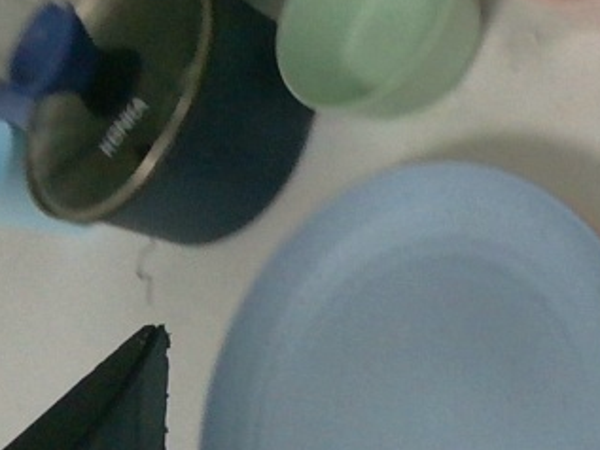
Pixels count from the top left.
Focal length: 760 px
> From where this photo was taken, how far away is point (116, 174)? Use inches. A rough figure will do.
16
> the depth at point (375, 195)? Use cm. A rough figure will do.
36
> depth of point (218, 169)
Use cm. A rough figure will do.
42
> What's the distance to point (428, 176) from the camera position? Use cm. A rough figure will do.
33
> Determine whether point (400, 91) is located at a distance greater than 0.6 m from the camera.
no
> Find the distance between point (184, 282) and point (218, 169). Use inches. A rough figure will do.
4
